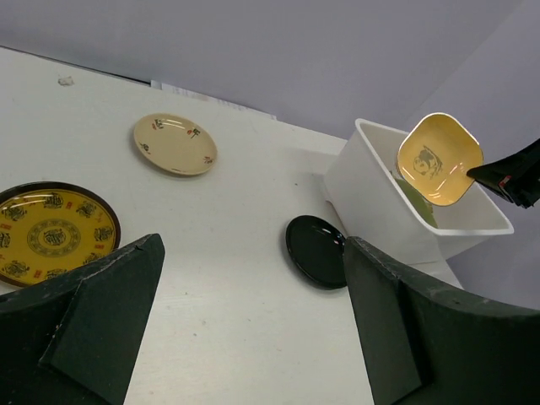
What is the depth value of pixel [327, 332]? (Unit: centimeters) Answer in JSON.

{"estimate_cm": 50.7}

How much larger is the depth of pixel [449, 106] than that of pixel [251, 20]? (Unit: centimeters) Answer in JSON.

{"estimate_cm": 23.5}

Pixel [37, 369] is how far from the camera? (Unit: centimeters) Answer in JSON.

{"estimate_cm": 7.0}

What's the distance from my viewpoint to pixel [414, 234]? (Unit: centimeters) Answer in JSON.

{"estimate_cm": 53.5}

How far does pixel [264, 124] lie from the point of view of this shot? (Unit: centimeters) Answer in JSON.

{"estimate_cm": 79.7}

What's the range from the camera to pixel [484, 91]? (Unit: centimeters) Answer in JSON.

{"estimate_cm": 82.3}

